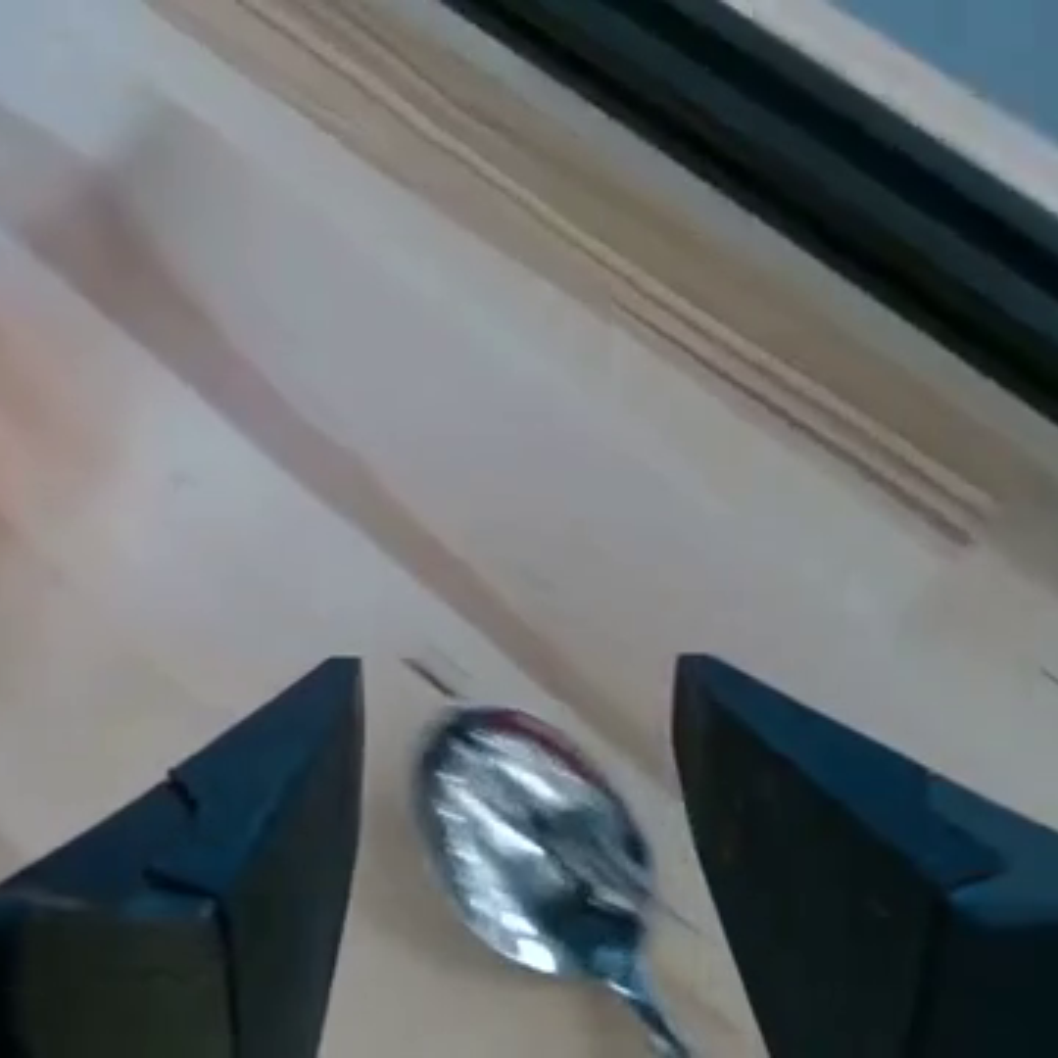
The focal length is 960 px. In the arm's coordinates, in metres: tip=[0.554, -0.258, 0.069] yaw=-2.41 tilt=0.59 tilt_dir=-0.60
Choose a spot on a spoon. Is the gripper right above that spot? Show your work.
Spoon: at (530, 827)
Going straight down, the gripper lands at: (556, 709)
Offset right in the picture ≈ -0.005 m
Offset up in the picture ≈ -0.019 m
Picture right, in the arm's axes = (cos(yaw), sin(yaw)) = (cos(-2.41), sin(-2.41)) = (-0.744, -0.668)
Picture up, in the arm's axes = (-sin(yaw), cos(yaw)) = (0.668, -0.744)
Move = offset right · picture right + offset up · picture up = -0.005 · (-0.744, -0.668) + (-0.019) · (0.668, -0.744) = (-0.009, 0.017) m
Target = tip + move = (0.554, -0.258) + (-0.009, 0.017) = (0.545, -0.241) m
Distance to move = √((-0.009)² + 0.017²) = 0.019 m
Lined up (within 0.02 m)? 0.019 < 0.02, so yes
